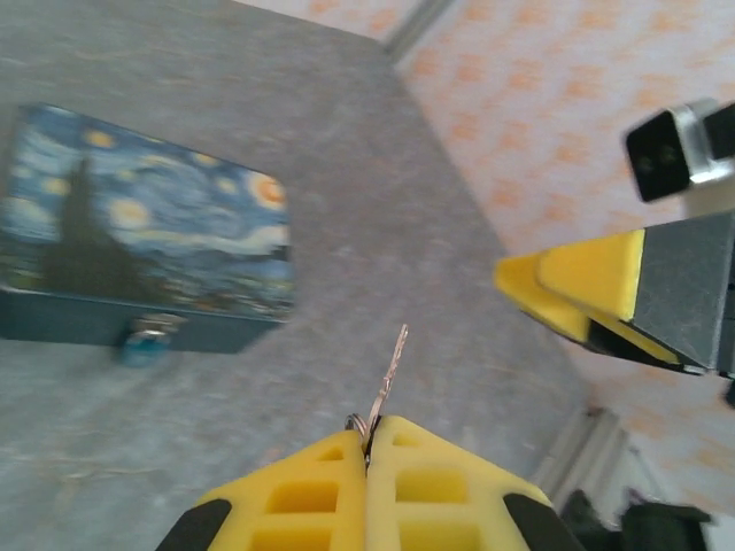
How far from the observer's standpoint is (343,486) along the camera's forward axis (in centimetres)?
6.8

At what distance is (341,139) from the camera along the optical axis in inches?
23.30

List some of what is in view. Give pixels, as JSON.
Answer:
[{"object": "key", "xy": [389, 370]}]

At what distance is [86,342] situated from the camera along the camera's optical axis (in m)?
0.292

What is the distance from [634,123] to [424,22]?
387 mm

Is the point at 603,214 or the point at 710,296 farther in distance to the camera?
the point at 603,214

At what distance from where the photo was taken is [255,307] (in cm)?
30.2

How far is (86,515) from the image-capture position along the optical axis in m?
0.257

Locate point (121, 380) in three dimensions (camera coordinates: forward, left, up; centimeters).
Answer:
(30.0, 16.1, -6.9)

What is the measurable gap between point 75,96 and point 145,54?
0.102 meters

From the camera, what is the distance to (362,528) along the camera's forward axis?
0.190ft

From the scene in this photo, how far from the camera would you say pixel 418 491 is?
0.237 feet

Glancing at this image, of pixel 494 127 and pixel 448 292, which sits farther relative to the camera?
pixel 494 127

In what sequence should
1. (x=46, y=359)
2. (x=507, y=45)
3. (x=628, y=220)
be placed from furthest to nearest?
(x=507, y=45) > (x=628, y=220) > (x=46, y=359)

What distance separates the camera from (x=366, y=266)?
50.9cm

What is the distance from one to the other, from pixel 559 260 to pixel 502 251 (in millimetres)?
579

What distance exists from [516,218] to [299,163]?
420mm

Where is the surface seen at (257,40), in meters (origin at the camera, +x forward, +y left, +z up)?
(0.575, 0.133, 0.302)
